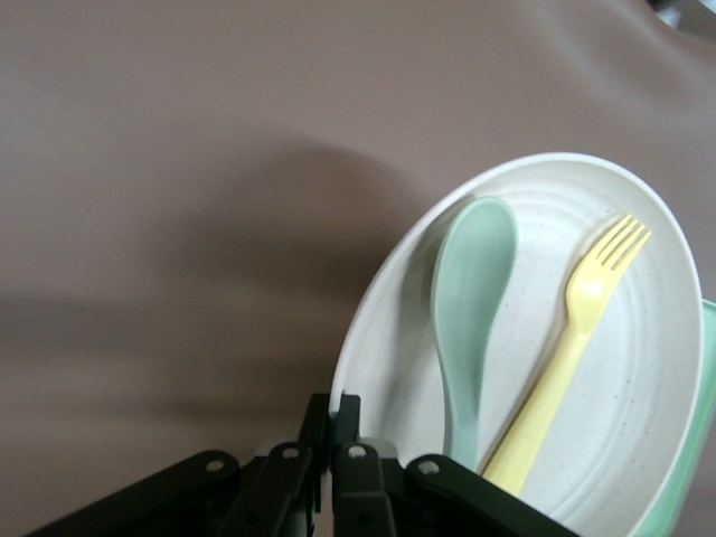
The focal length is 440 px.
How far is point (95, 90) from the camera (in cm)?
20.5
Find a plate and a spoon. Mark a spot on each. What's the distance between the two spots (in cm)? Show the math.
Plate: pixel (605, 461), depth ≈ 22.1 cm
Spoon: pixel (478, 248), depth ≈ 16.6 cm
Difference in the image plane ≈ 13.4 cm
Depth difference = 22.1 − 16.6 = 5.5 cm
Distance = √(difference in the image plane² + depth difference²) = √(13.4² + 5.5²) = 14.5 cm
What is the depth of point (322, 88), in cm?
24.8
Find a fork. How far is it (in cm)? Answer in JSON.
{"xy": [595, 279], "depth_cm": 19.9}
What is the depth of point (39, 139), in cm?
19.9
